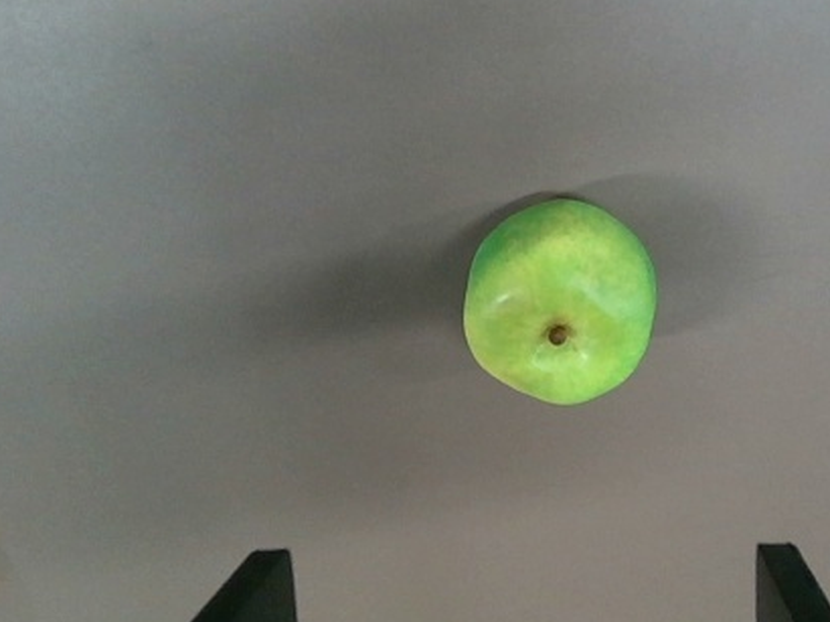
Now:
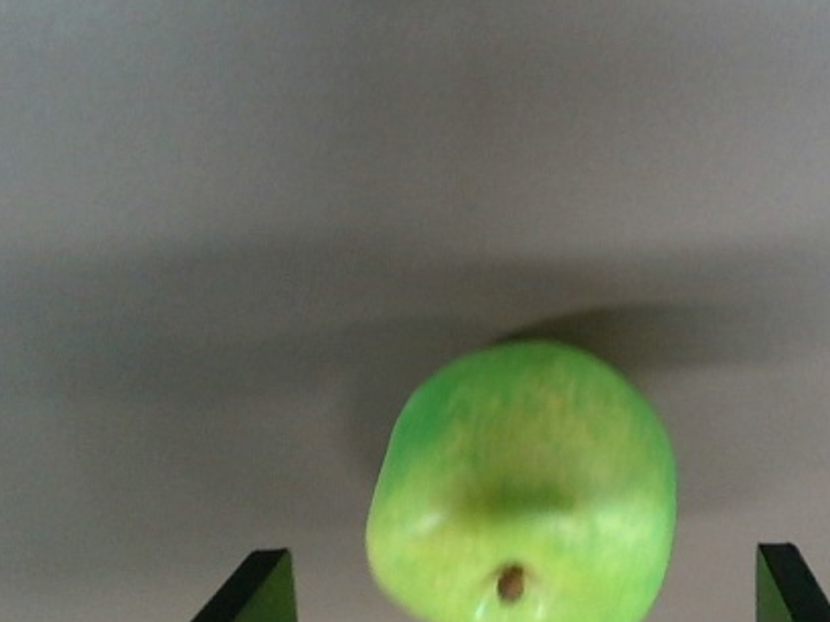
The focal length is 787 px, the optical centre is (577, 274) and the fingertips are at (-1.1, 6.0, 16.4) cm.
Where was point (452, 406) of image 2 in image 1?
[508, 233]
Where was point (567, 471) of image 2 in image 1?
[585, 259]
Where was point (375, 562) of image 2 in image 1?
[469, 330]
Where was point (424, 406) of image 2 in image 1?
[491, 240]
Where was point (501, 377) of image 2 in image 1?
[536, 216]
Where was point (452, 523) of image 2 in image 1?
[518, 296]
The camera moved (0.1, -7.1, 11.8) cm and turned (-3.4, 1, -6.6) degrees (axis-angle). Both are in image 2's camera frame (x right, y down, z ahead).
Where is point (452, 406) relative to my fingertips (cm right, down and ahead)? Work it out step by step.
Same point in image 1: (508, 233)
Lens distortion: small
Without the rotation = (508, 233) rotated by (3.4, -1, 6.6) degrees = (502, 177)
Disparity in y = 177 − 406 = -229 px
Pixels from centre = 177 − 274 = -97 px
Depth = (focal length × move down − pixels from centre × move ahead) ÷ disparity = (787 × (-7.1) − (-97) × 11.8) ÷ (-229) = (-5587.7 − (-1144.6)) ÷ (-229) = -4443.1 ÷ (-229) = 19.4 cm
Right of the camera = (x − centre x) × depth ÷ focal length = (452 − 577) × 19.4 ÷ 787 = -3.1 cm
Down from the camera = (y − centre y) × depth ÷ focal length = (406 − 274) × 19.4 ÷ 787 = 3.3 cm
From the fingertips = (right, down, depth) − fingertips = (-3.1, 3.3, 19.4) − (-1.1, 6.0, 16.4) = (-2.0, -2.7, 3.0) cm
Between the fingers? no
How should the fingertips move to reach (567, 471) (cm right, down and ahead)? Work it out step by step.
Same point in image 1: (585, 259)
Lens distortion: small
Without the rotation = (585, 259) rotated by (3.4, -1, 6.6) degrees = (576, 213)
Disparity in y = 213 − 471 = -258 px
Pixels from centre = 213 − 274 = -61 px
Depth = (focal length × move down − pixels from centre × move ahead) ÷ disparity = (787 × (-7.1) − (-61) × 11.8) ÷ (-258) = (-5587.7 − (-719.8)) ÷ (-258) = -4867.9 ÷ (-258) = 18.9 cm
Right of the camera = (x − centre x) × depth ÷ focal length = (567 − 577) × 18.9 ÷ 787 = -0.2 cm
Down from the camera = (y − centre y) × depth ÷ focal length = (471 − 274) × 18.9 ÷ 787 = 4.7 cm
From the fingertips = (right, down, depth) − fingertips = (-0.2, 4.7, 18.9) − (-1.1, 6.0, 16.4) = (0.9, -1.3, 2.5) cm
Between the fingers? no
